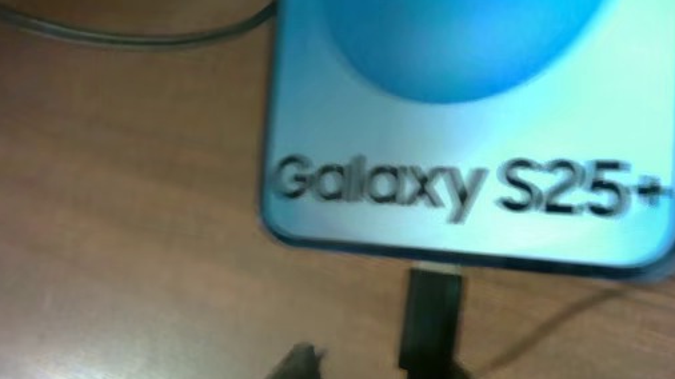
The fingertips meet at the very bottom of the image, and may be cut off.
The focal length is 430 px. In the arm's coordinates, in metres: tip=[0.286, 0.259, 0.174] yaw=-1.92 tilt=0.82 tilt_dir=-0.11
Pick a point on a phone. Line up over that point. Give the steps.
Phone: pixel (483, 116)
Spot straight below the gripper: (451, 368)
Gap right in the image ≈ 0.027 m
Gap up in the image ≈ 0.040 m
Image right, in the arm's axes = (cos(yaw), sin(yaw)) = (cos(-1.92), sin(-1.92)) = (-0.342, -0.940)
Image up, in the arm's axes = (-sin(yaw), cos(yaw)) = (0.940, -0.342)
Move = gap right × image right + gap up × image up = 0.027 × (-0.342, -0.940) + 0.040 × (0.940, -0.342) = (0.028, -0.039) m
Goal = tip + move = (0.286, 0.259) + (0.028, -0.039) = (0.314, 0.220) m
Distance to move = √(0.028² + (-0.039)²) = 0.048 m
Already lined up (within 0.02 m)? 0.048 ≥ 0.02, so no
